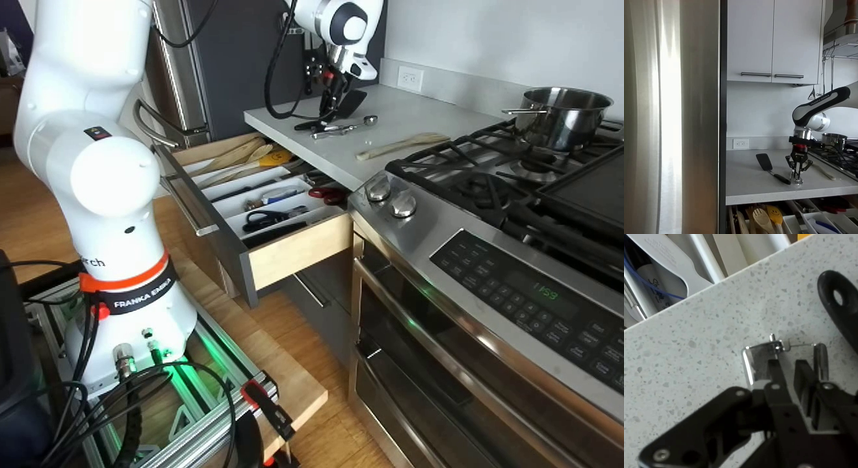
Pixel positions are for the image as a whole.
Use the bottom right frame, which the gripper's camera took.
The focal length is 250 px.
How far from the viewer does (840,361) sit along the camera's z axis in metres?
0.19

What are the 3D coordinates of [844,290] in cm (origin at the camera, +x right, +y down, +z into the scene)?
(7.2, -4.2, 17.2)

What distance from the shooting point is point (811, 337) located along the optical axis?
0.621 ft

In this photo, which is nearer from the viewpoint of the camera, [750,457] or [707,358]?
[750,457]

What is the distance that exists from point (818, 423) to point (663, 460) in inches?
3.39

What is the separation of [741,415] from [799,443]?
0.137 feet

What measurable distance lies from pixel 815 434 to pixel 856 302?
0.11m

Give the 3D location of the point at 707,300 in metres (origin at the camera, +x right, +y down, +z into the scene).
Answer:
(-0.024, -0.037, 0.182)

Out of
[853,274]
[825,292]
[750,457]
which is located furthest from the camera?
[853,274]

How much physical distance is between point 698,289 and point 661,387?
162 mm

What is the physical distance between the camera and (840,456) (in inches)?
3.33

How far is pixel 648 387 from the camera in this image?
0.582ft

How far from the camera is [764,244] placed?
1.091 feet

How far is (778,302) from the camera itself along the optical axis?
187 millimetres

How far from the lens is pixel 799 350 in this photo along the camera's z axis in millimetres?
188

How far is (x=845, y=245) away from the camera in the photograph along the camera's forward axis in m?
0.19

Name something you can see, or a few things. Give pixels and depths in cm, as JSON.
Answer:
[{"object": "counter", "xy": [659, 391], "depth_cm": 17.8}, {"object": "silver ice cream scoop", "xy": [777, 346], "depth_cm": 18.1}]

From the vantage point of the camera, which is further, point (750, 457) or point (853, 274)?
point (853, 274)
